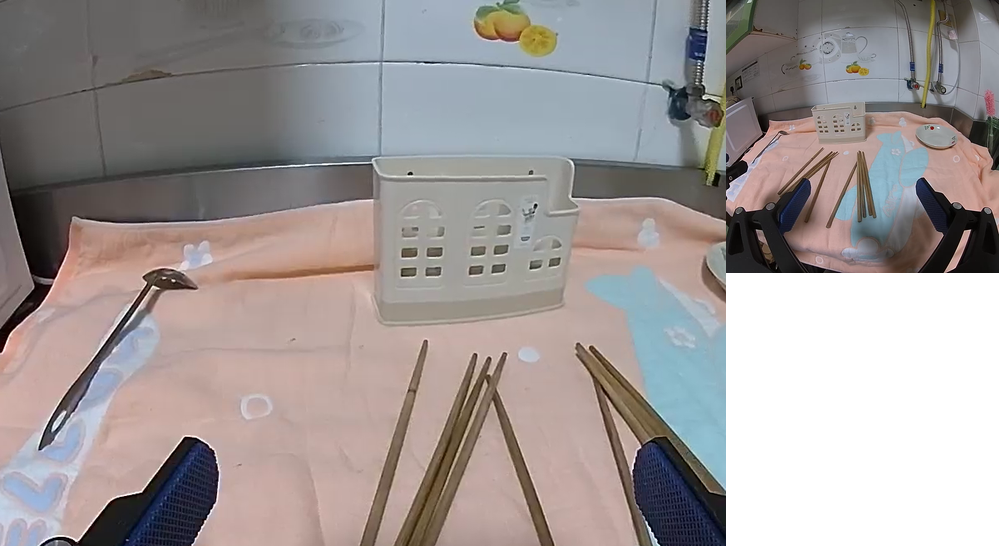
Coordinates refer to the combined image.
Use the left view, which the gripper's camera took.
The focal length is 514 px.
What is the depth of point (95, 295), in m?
0.473
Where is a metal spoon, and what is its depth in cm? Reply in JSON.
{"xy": [82, 382], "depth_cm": 35.6}
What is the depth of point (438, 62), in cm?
52.0
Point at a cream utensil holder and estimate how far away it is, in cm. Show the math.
Pixel: (474, 251)
Edges: (476, 156), (478, 319)
Size in the image = sqrt((478 - 476)^2 + (319 - 156)^2) = 163 px
True size: about 15.7 cm
Depth = focal length * true size / size in the image = 514 * 15.7 / 163 = 49.5 cm
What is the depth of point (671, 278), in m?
0.591
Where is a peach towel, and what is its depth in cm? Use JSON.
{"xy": [289, 359], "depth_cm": 41.6}
